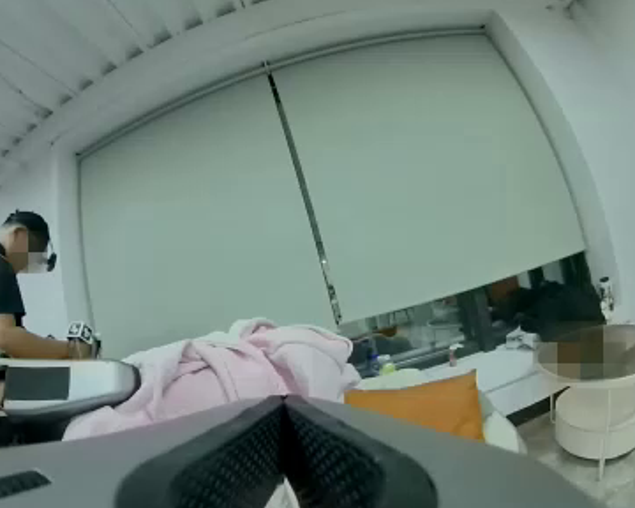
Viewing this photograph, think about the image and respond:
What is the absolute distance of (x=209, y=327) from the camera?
1.431m

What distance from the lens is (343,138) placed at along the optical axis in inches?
59.29

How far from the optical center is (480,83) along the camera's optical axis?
149.7 cm

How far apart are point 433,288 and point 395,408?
0.710m

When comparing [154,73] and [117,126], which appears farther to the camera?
[117,126]

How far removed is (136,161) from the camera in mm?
1600

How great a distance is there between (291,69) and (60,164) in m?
1.877

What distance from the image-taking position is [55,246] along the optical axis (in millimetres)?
1347

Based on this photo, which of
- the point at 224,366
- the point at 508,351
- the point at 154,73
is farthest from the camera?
the point at 154,73

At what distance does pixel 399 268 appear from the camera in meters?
1.399

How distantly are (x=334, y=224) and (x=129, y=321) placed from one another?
4.741ft

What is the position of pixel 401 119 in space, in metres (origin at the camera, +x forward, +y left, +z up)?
(1.499, -0.512, 0.811)

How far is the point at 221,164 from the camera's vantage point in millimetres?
1540

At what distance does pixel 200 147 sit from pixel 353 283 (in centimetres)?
128.1

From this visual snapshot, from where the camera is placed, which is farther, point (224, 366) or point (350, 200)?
point (350, 200)

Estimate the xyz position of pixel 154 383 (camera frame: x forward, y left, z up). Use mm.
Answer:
(140, 103, -83)

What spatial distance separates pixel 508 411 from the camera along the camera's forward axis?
1.091 metres

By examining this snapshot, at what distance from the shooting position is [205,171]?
154.3cm

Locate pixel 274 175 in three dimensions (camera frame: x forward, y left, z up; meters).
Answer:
(1.506, 0.247, 0.459)

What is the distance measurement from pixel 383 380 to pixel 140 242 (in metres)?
1.634

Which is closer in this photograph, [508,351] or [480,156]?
[508,351]

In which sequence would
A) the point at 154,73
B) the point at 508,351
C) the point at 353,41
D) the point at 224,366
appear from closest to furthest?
the point at 224,366, the point at 508,351, the point at 154,73, the point at 353,41

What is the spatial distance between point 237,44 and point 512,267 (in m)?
2.112
